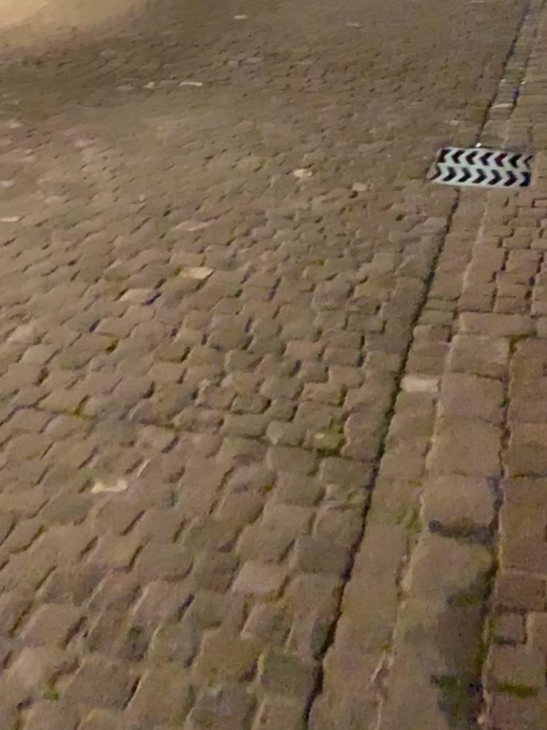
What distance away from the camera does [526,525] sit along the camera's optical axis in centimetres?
232

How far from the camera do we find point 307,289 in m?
3.35

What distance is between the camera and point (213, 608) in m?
2.07

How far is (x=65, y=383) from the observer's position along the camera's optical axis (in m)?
2.80

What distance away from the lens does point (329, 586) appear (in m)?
2.14

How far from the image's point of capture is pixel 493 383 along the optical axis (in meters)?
2.86

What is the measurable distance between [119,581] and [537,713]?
734 millimetres

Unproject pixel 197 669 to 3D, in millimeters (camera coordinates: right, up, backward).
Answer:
(-124, -484, -1934)

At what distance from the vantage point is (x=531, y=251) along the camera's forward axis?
3.64m

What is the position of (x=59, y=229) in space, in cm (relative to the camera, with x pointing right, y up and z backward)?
(-70, 44, -375)

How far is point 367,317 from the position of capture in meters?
3.19

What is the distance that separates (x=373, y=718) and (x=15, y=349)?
1.47 meters

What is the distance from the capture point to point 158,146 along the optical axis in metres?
4.59

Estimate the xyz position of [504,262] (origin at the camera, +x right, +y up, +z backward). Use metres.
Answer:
(0.70, 0.31, -3.56)
